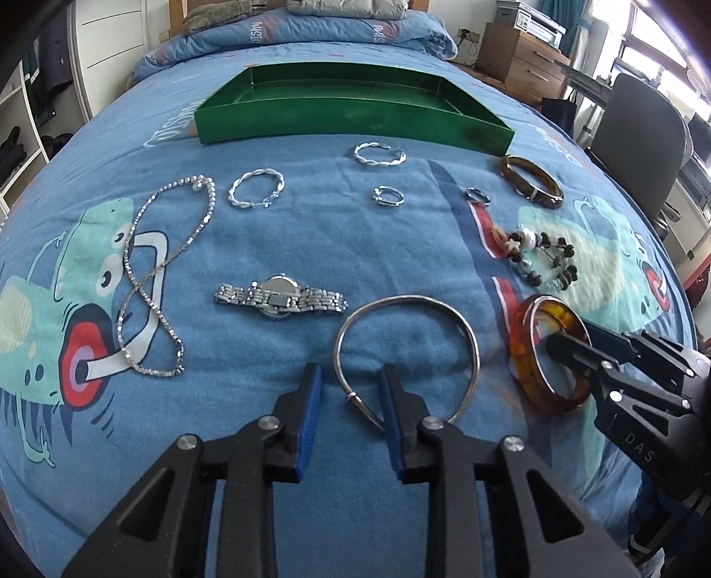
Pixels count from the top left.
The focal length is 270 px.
The empty green tray at column 351, row 106 vs the blue bedspread at column 400, row 231: how much deeper into the scene is the first? No need to be exact.
My estimate is 0.03 meters.

Give me the depth of the watch at column 280, row 297. No need to be exact.
I'd say 0.13 meters.

camera to the surface at column 457, row 466 distance pls
No need to be exact.
The surface at column 457, row 466 sits about 0.06 meters away.

What distance is the surface at column 161, row 282 from the camera at? No need to be exact.
Around 0.13 meters.

From where this photo was taken, how far away is the surface at column 508, row 399? No need to be exact.
Around 0.11 meters.

What's the distance to the surface at column 185, row 440 from the camera position? No need to be exact.
0.06 meters or so.

Depth of the surface at column 261, row 105 from the viewer? No need to be exact.
Looks like 0.17 meters.

